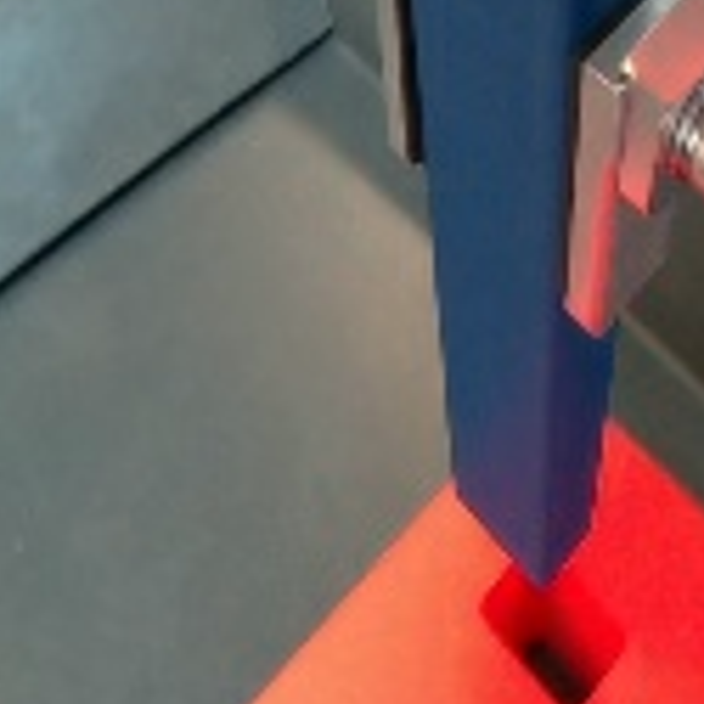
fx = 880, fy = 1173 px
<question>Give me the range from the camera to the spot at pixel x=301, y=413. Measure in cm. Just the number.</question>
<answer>34.5</answer>
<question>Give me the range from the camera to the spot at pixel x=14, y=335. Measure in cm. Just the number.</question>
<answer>39.5</answer>
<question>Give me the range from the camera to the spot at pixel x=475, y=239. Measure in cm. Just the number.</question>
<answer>15.0</answer>
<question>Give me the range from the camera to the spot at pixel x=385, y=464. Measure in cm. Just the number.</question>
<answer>32.6</answer>
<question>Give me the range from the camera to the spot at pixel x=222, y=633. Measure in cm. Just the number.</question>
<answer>30.8</answer>
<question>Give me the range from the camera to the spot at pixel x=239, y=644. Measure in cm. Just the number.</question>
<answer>30.4</answer>
